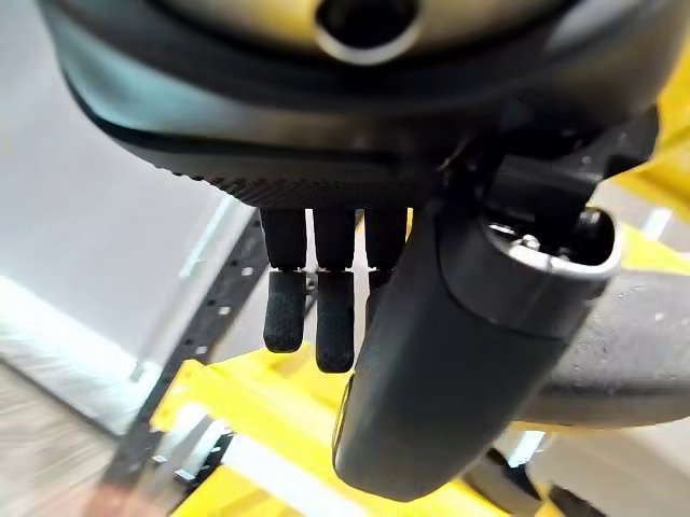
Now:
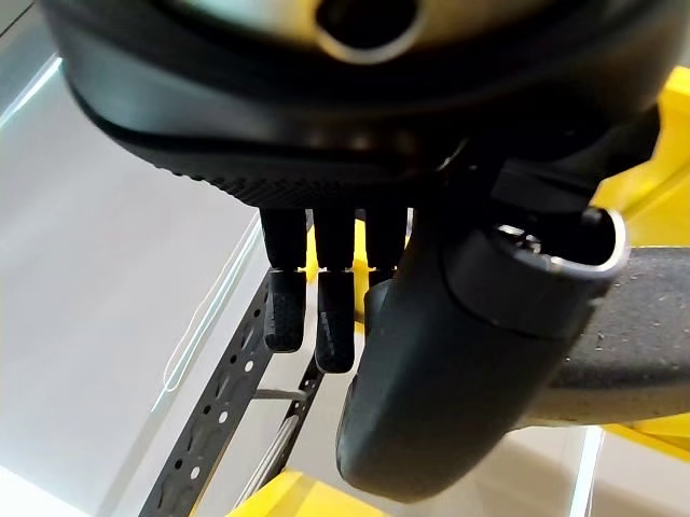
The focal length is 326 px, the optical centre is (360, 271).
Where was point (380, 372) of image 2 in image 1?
on the gripper
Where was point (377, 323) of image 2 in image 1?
on the gripper
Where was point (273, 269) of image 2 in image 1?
on the gripper
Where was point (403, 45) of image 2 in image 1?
on the gripper
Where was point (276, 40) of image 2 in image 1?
on the gripper
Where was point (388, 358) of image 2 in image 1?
on the gripper
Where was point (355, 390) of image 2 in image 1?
on the gripper
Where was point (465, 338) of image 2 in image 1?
on the gripper
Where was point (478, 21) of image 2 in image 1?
on the gripper
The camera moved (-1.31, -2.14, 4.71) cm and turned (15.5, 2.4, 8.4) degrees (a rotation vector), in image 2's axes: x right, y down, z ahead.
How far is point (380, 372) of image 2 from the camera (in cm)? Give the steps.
In image 1: it moves with the camera, so can't triangulate
Depth by eye ~ 7.7 cm
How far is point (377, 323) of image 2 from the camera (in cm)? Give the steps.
In image 1: it moves with the camera, so can't triangulate
Depth by eye ~ 7.6 cm
